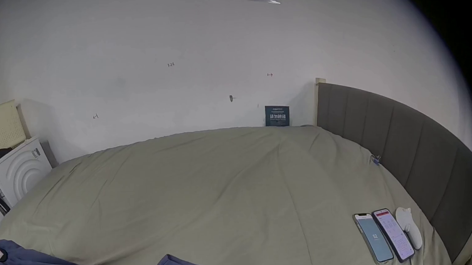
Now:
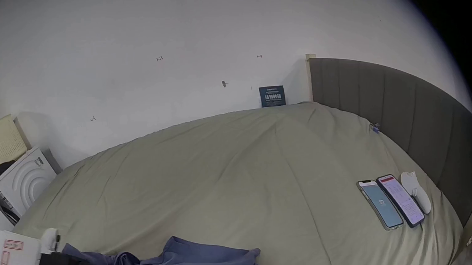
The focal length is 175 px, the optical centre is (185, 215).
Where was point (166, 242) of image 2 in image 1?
[159, 260]
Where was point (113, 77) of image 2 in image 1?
[122, 77]
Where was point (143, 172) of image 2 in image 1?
[142, 180]
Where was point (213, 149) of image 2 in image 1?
[214, 165]
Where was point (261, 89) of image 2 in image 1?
[267, 107]
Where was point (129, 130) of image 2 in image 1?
[130, 133]
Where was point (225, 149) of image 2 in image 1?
[227, 166]
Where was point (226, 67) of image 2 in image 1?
[235, 81]
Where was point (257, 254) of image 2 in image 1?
out of view
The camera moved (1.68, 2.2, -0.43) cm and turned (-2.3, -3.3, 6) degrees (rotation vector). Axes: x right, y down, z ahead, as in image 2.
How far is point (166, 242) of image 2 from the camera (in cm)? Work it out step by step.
Match in image 1: (159, 260)
Lens distortion: small
Corrected for the turn = (159, 260) rotated by (2.3, 3.3, -6) degrees = (174, 254)
Shift in y = 254 - 242 = 12 px
Pixels from centre = 254 - 215 = 39 px
Depth = (focal length × move down - pixels from centre × move ahead) / shift = (175 × 2.2 - 39 × (-0.43)) / 12 = (385 - (-16.77)) / 12 = 401.77 / 12 = 33.5 cm
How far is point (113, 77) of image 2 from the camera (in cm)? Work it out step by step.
Match in image 1: (122, 77)
Lens distortion: too large to triangulate
Depth ≈ 88.1 cm
